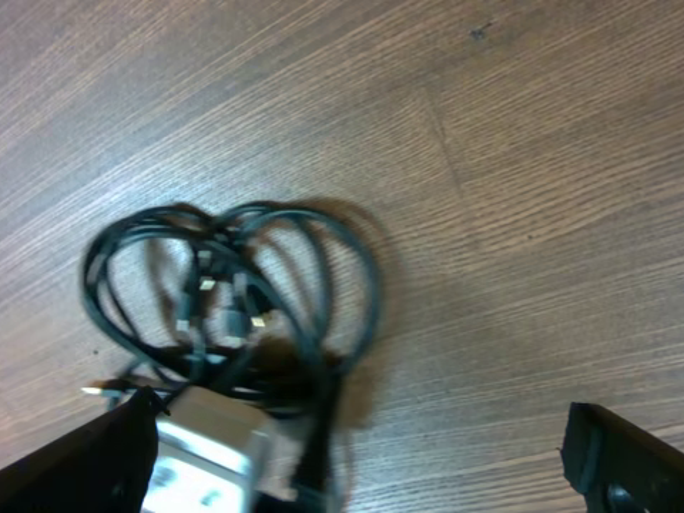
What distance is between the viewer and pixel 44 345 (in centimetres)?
39.1

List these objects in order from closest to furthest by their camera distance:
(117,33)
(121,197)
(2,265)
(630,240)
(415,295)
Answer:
(630,240) → (415,295) → (117,33) → (121,197) → (2,265)

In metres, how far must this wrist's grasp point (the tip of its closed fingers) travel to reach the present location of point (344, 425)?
0.227

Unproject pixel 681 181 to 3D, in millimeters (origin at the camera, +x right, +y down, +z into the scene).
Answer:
(164, -36, 213)

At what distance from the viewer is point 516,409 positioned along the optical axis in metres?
0.265

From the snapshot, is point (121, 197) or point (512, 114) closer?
point (512, 114)

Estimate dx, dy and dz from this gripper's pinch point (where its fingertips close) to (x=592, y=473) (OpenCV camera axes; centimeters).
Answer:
(4.2, 0.6, -1.1)

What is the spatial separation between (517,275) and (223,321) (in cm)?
19.5

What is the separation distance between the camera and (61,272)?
36.7 centimetres

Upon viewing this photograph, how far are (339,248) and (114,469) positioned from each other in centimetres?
20.9

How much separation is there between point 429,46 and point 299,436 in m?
0.259

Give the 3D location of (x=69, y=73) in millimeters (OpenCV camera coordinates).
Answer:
(-186, -125, 324)

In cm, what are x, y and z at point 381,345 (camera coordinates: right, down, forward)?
(2.5, 5.5, 28.6)

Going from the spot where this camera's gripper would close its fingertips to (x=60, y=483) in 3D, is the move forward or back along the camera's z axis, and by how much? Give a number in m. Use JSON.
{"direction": "back", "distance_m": 0.027}

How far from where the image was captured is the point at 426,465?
29.3cm

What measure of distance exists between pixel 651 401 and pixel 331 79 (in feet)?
0.818

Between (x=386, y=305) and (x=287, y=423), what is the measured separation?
0.380 feet

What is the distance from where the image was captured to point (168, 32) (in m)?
0.291

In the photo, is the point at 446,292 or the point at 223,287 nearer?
the point at 446,292

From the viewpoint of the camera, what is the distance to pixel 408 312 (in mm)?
276

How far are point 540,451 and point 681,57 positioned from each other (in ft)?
0.720

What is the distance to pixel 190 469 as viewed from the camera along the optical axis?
182mm

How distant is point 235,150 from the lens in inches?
11.51

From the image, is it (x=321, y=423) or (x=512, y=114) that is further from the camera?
(x=321, y=423)

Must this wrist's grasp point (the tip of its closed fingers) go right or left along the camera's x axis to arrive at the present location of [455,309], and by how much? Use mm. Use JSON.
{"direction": "right", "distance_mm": 61}

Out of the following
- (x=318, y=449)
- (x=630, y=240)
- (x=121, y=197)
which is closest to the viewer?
(x=630, y=240)

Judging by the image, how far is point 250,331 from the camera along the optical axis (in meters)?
0.316
